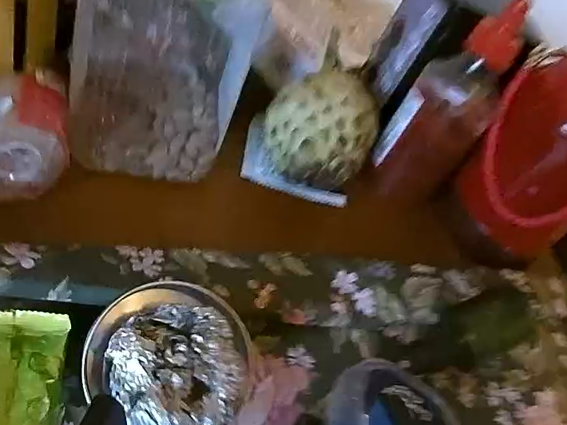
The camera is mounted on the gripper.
From the viewpoint of someone standing in front of the camera but facing toward the lens, on which side, right or left, does the custard apple sit relative to the dark green packet at pixel x=477, y=325?
Answer: Right
Would the red thermos have to move leftward in the image to sit directly above or below the custard apple?
Answer: Yes
Taking the top-left corner as the origin, which would have the maximum y pixel coordinate, the red thermos or the dark green packet at pixel x=477, y=325?
Answer: The dark green packet
Tapping the red thermos on its left edge sends it which way, away from the centre or toward the centre of the image?
Answer: Away from the centre
